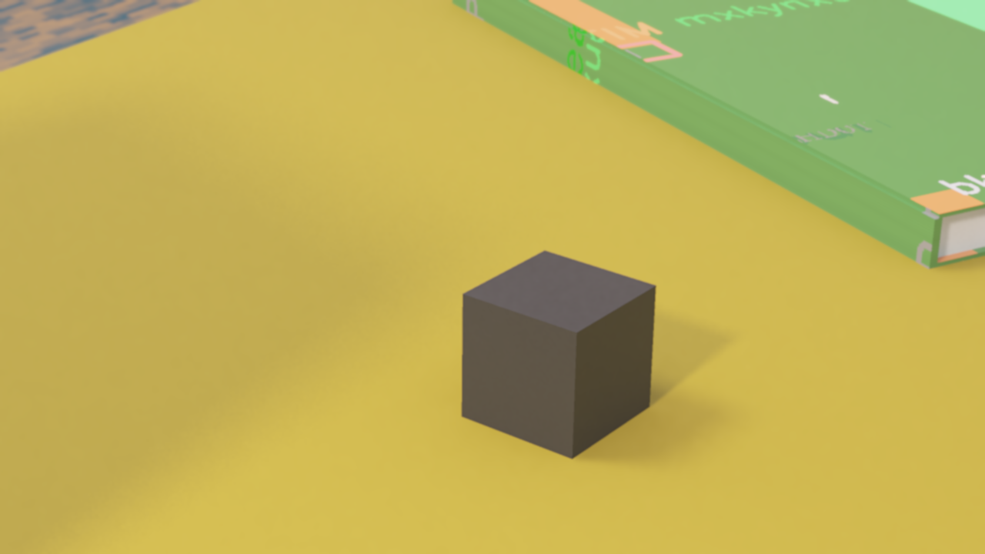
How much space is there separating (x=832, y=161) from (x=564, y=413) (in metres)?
0.123

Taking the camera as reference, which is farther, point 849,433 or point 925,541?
point 849,433

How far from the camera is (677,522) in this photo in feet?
0.992

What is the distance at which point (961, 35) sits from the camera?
494mm

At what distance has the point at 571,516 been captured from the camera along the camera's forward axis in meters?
0.303

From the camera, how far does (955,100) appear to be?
1.471ft

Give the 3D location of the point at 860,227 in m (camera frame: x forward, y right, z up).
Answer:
(0.408, 0.077, 0.010)

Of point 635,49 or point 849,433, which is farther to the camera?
point 635,49

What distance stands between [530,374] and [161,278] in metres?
0.096

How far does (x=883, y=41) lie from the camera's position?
1.602ft

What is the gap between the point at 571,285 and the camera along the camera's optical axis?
32.6cm

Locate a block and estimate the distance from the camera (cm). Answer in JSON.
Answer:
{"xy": [557, 352], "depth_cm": 31.4}

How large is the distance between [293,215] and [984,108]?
159mm

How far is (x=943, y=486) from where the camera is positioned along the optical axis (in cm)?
31.3

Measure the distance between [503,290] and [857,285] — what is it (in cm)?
9.2

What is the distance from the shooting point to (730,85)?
1.496ft

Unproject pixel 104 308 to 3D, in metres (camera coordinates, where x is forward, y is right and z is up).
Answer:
(0.369, -0.073, -0.006)

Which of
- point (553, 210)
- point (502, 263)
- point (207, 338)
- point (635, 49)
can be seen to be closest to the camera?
point (207, 338)
